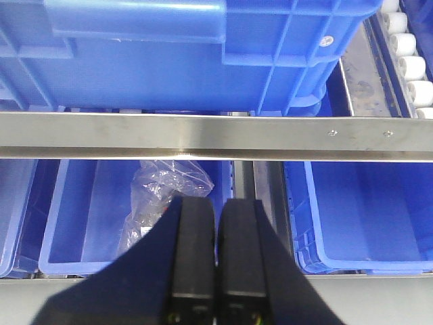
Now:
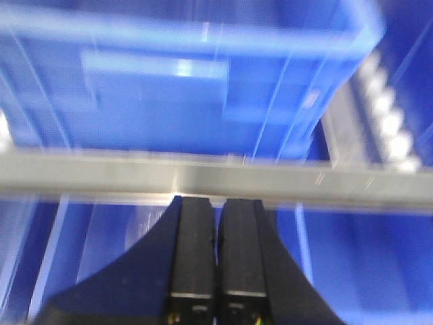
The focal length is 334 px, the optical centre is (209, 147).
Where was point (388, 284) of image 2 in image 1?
[398, 229]
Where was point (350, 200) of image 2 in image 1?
[367, 153]
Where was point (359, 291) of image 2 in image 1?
[368, 237]
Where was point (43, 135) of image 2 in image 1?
[16, 92]
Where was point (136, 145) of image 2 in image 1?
[124, 101]
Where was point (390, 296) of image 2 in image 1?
[399, 241]
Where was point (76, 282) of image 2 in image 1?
[83, 236]
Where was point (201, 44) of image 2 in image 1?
out of view
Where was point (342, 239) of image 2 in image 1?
[352, 186]
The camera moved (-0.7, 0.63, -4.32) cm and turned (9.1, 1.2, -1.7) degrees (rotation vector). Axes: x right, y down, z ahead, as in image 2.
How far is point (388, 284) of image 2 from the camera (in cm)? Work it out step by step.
Match in image 1: (398, 229)
Lens distortion: small
With the camera's turn undone = (398, 229) rotated by (-9.1, -1.2, 1.7) degrees = (396, 293)
Shift in y = 293 - 284 = 9 px, too small to triangulate
Estimated depth ≈ 84.1 cm
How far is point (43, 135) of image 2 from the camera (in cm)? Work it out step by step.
Match in image 1: (16, 92)
Lens distortion: small
With the camera's turn undone = (16, 92) rotated by (-9.1, -1.2, 1.7) degrees = (10, 139)
Shift in x = 10 - 43 = -33 px
Pixels from centre = 10 - 209 = -199 px
Depth = (focal length × move right - pixels from centre × move ahead) / shift = (334 × (-0.7) - (-199) × (-4.32)) / (-33) = (-233.8 - 859.68) / (-33) = -1093.48 / (-33) = 33.1 cm
